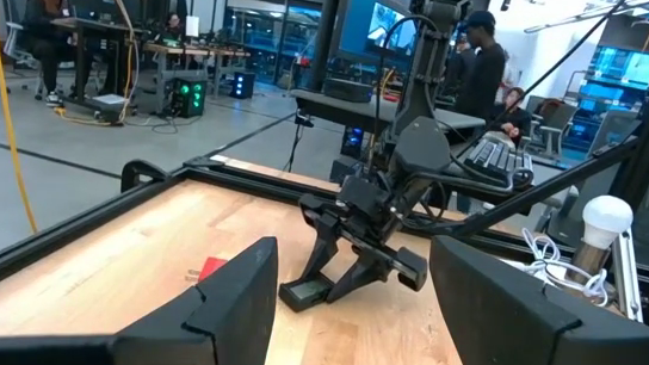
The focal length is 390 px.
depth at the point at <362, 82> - 1.2 metres
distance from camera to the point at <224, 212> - 0.6 metres
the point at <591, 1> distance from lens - 4.4 metres
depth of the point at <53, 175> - 2.5 metres
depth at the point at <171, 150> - 3.5 metres
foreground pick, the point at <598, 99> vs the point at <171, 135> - the point at <171, 135>
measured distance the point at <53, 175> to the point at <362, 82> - 2.4 metres
